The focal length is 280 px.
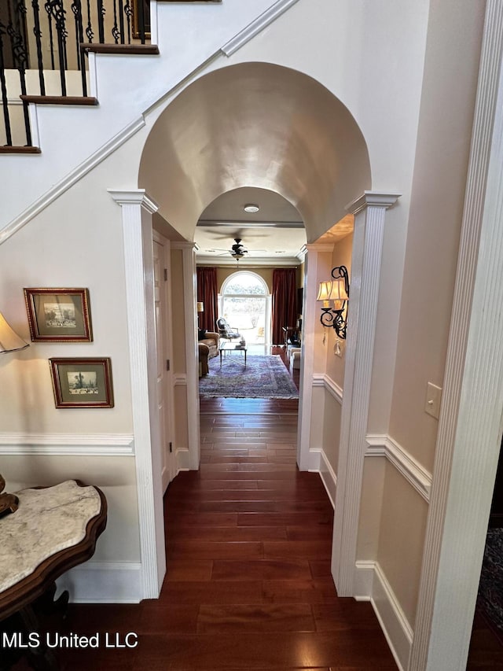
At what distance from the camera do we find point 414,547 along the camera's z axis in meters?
1.26

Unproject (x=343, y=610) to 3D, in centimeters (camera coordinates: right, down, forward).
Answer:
(50, 151, 153)

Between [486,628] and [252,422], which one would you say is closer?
[486,628]

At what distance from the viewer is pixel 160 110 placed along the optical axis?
4.09 ft

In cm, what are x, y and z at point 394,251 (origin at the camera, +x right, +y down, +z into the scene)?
(70, -41, 136)

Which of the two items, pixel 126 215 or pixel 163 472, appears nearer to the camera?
pixel 126 215

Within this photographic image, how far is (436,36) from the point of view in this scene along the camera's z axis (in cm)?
115

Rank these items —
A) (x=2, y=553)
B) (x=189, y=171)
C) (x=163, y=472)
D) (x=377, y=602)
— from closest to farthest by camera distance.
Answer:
(x=2, y=553) → (x=377, y=602) → (x=189, y=171) → (x=163, y=472)

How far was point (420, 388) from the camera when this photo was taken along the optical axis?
4.10 ft

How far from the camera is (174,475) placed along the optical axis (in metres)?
2.63

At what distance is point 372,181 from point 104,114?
1.26 m

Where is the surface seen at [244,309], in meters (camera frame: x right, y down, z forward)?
(-0.26, -0.91, 9.75)

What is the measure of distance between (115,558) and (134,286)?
1.50 meters

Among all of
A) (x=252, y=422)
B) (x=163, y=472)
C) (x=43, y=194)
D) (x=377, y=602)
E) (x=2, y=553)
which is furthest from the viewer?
(x=252, y=422)

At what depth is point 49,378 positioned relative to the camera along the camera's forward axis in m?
1.42

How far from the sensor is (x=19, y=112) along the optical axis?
1.52 metres

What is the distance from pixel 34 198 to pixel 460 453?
6.80 ft

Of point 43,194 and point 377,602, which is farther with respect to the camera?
point 377,602

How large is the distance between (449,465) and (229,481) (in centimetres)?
202

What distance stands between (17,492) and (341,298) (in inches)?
84.1

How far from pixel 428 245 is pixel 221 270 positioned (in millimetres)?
8544

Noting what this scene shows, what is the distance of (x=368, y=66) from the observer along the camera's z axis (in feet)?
4.00

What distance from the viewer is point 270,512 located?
223 cm
